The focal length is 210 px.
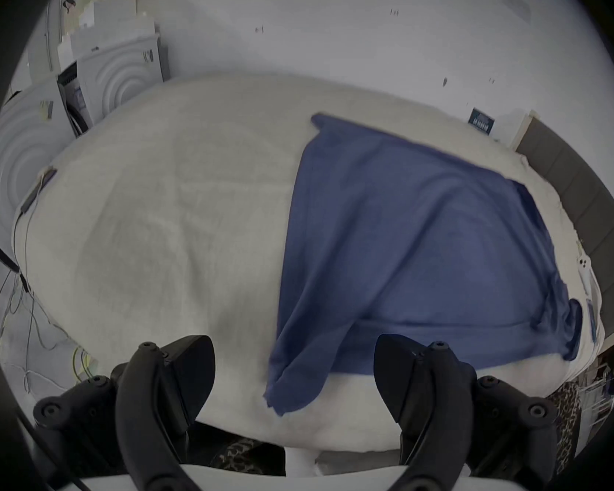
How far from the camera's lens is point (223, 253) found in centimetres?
19.3

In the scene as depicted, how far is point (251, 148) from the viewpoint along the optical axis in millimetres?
306

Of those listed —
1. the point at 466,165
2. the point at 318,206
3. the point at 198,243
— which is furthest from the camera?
the point at 466,165

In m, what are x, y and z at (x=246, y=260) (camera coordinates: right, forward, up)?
(-0.057, 0.193, -0.014)

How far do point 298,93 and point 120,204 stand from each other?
0.572 meters

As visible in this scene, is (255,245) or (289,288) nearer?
(289,288)

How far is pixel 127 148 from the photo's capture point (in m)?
0.297

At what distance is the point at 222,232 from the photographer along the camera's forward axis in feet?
0.680

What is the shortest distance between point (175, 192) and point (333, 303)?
23.8 centimetres

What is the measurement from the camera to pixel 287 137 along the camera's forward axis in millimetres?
336

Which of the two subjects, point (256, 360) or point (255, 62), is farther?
point (255, 62)

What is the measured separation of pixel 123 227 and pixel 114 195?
0.087 meters

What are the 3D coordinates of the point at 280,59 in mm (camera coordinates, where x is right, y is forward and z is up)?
(-121, 785, 957)

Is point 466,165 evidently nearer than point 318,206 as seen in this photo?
No

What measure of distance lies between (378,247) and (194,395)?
208 mm

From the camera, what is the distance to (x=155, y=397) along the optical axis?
0.041m

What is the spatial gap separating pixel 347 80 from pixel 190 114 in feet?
2.771

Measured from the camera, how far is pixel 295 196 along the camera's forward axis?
9.77 inches

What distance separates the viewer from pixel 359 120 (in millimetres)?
426

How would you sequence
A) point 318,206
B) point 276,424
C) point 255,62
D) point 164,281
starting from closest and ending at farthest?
1. point 276,424
2. point 164,281
3. point 318,206
4. point 255,62

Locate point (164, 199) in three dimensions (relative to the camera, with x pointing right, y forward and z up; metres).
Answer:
(-0.185, 0.226, 0.060)

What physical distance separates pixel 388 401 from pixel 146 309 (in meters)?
0.200

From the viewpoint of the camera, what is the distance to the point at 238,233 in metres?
0.209
